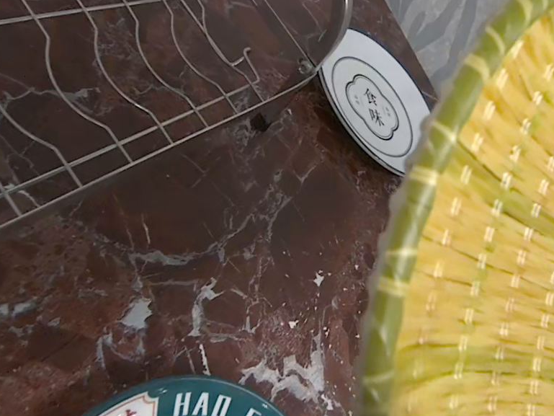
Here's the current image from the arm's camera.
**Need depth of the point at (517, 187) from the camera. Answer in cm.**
Approx. 14.3 cm.

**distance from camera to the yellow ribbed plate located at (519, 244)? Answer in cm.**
Approx. 15.3 cm.

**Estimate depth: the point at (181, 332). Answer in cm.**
Approx. 32.1 cm.

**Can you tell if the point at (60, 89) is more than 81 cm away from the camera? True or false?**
False.

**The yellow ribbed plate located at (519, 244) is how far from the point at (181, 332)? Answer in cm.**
Approx. 22.7 cm.

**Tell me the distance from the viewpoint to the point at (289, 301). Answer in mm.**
Approx. 382 mm.

